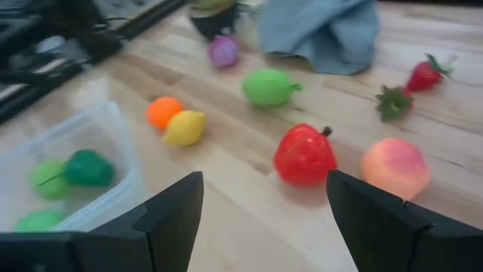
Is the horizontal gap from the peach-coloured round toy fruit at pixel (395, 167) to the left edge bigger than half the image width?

Yes.

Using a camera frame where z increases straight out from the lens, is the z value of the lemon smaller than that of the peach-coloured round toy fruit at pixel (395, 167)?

No.

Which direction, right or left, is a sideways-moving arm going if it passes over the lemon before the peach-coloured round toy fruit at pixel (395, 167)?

Right.

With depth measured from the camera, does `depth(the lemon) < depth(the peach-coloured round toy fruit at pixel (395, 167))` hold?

No.

